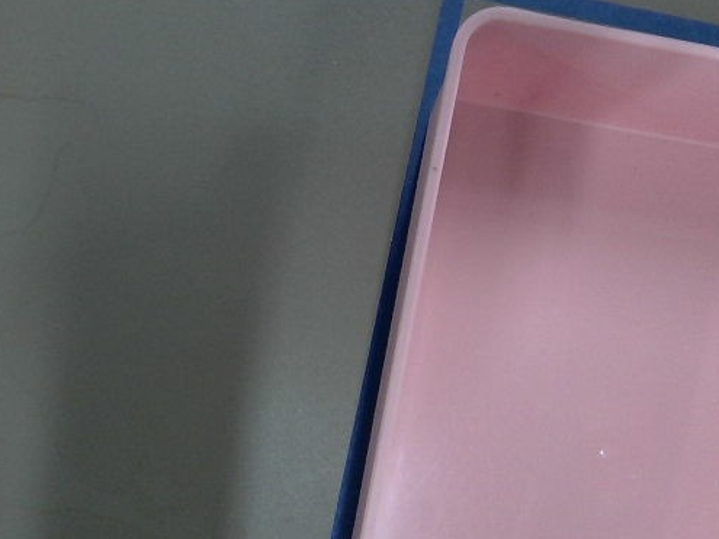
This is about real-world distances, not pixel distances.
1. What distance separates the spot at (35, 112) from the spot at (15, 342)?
About 110 mm.
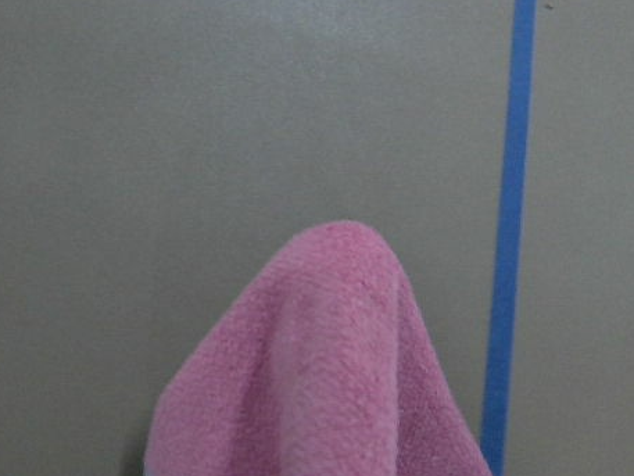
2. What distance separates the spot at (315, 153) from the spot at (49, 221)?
About 99 mm.
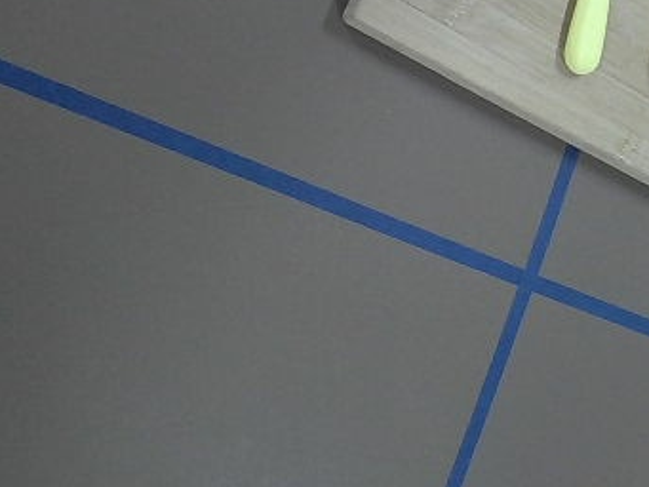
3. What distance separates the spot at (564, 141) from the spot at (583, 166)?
About 20 mm.
